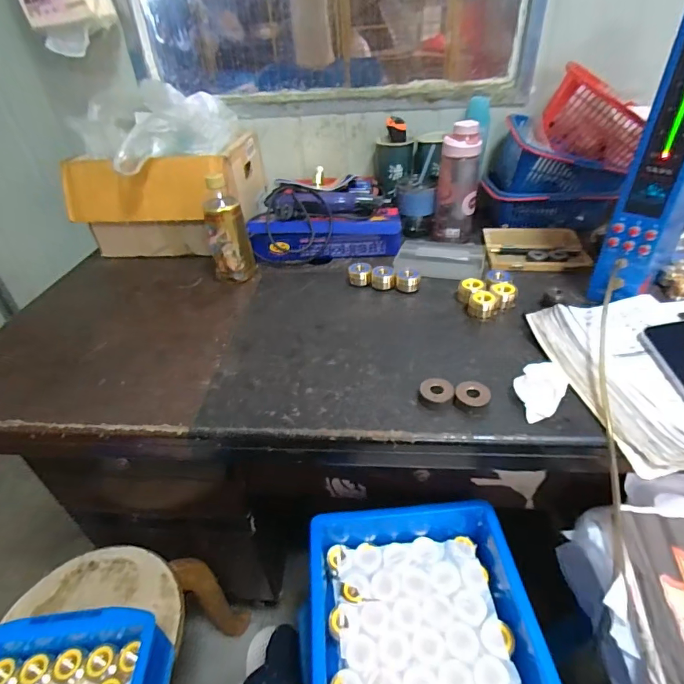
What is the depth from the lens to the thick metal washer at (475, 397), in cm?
49.9
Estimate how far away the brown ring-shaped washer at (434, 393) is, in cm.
51.3
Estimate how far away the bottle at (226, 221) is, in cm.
74.2
